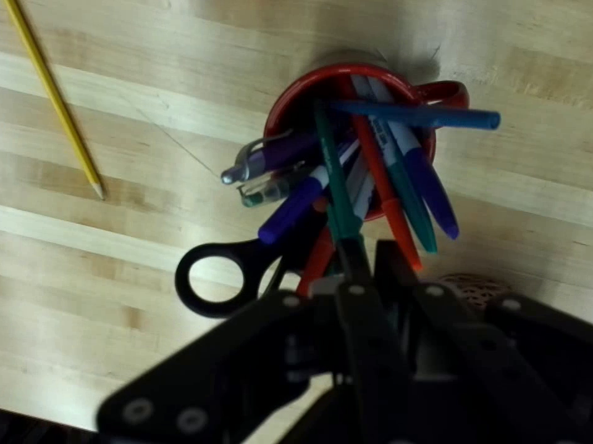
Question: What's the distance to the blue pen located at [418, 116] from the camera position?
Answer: approximately 21.9 centimeters

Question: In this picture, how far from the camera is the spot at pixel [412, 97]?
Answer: approximately 23.1 centimeters

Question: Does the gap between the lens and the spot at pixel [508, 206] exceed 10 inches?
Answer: yes

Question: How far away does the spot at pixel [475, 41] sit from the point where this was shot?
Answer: approximately 28.6 centimeters

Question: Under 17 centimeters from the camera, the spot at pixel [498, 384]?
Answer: yes

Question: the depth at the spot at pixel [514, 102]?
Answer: approximately 30.2 centimeters

